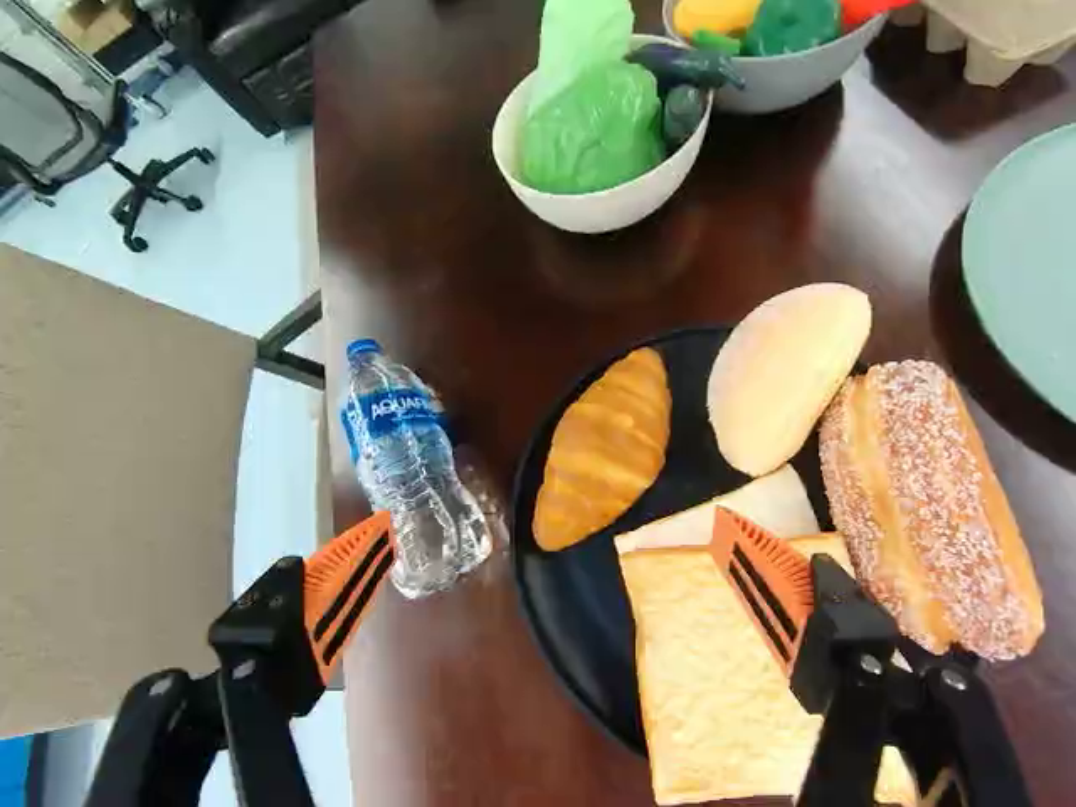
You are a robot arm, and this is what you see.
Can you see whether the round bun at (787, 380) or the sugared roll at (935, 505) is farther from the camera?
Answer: the round bun
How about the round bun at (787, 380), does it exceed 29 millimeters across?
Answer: yes
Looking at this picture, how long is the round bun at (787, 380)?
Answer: 106 millimeters
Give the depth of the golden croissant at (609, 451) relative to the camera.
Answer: 231 millimeters
